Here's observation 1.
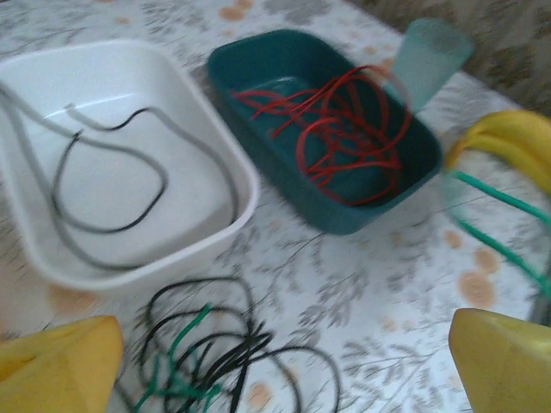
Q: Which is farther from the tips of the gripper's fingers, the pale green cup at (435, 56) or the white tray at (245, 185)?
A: The pale green cup
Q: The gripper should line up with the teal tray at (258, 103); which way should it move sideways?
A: Left
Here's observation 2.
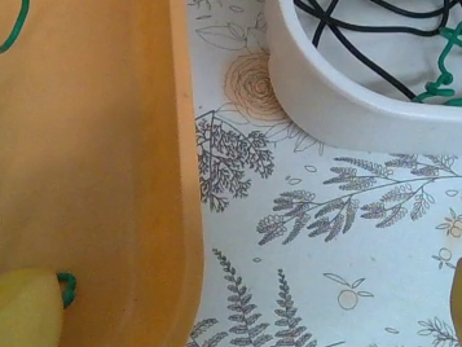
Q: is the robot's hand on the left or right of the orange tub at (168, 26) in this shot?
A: Right
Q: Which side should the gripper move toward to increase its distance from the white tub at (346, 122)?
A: Left
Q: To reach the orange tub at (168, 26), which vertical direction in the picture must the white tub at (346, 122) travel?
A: Up
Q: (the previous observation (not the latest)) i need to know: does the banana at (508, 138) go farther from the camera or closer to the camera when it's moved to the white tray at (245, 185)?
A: Closer
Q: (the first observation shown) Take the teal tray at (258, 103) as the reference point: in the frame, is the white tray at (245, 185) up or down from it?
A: Down
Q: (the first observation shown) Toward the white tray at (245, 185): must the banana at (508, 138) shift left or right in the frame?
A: Left
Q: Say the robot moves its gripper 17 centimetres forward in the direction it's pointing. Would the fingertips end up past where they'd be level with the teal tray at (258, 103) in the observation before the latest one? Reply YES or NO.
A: NO
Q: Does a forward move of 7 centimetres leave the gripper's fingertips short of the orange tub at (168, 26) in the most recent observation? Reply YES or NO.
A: YES
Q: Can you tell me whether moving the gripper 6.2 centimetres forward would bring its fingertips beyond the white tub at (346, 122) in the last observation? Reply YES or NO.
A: NO
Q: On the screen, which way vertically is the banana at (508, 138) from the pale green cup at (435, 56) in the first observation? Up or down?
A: Down
